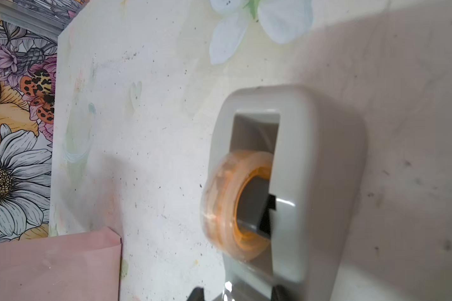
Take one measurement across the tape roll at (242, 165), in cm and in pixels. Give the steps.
Physical size ~ 4.0 cm
Edges: (234, 257), (238, 151)
Apparent size = sqrt((238 - 234)**2 + (257 - 151)**2) = 106 px
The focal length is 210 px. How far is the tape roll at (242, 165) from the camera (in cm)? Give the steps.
Distance from the camera = focal length * physical size / apparent size = 210 * 4.0 / 106 = 7.9 cm
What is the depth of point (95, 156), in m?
0.376
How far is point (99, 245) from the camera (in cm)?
27.8
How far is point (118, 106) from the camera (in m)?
0.306
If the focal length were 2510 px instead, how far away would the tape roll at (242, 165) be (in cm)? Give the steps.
Distance from the camera = focal length * physical size / apparent size = 2510 * 4.0 / 106 = 94.7 cm
